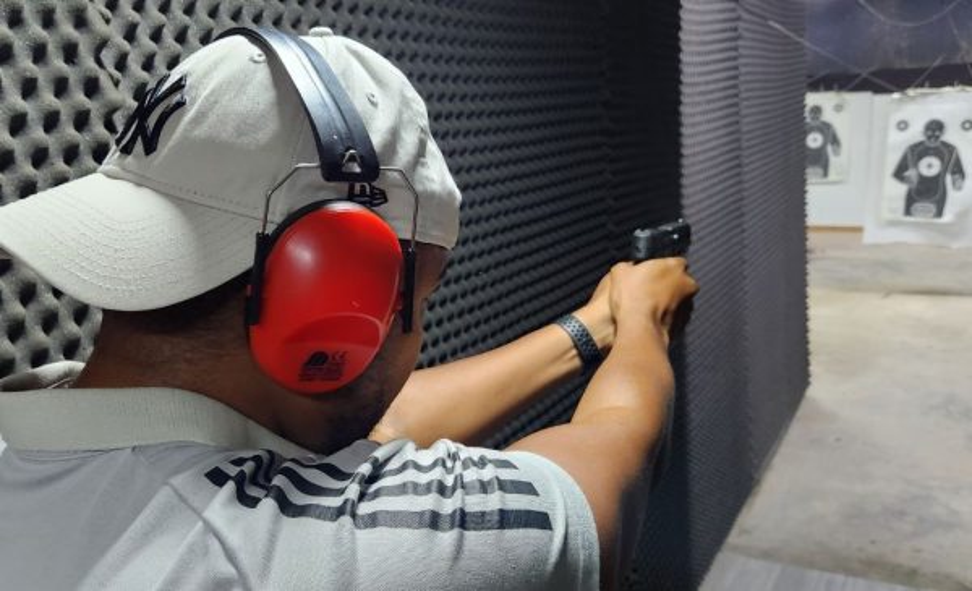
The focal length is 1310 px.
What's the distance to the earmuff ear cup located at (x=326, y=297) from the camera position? 719 mm
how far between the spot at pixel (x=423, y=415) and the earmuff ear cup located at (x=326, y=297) 342 mm
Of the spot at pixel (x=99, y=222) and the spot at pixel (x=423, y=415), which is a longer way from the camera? the spot at pixel (x=423, y=415)
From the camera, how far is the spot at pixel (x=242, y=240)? 724 mm
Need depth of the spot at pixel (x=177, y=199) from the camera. 726 mm
